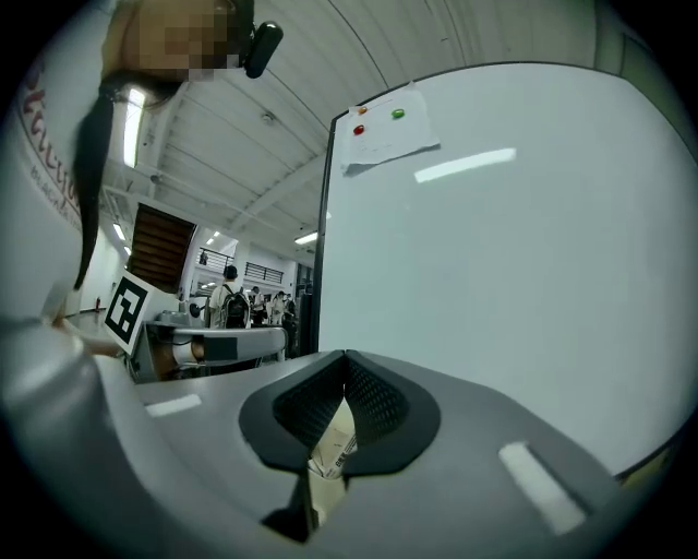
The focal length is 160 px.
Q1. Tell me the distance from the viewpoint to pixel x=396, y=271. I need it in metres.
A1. 0.215 m from the camera.

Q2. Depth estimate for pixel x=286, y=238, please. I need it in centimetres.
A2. 349.6 cm from the camera.

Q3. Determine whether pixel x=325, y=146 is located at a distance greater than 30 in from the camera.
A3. yes

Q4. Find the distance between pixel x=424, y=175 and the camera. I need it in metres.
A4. Close to 0.215 m.

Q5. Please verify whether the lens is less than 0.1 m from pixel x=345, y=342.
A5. no

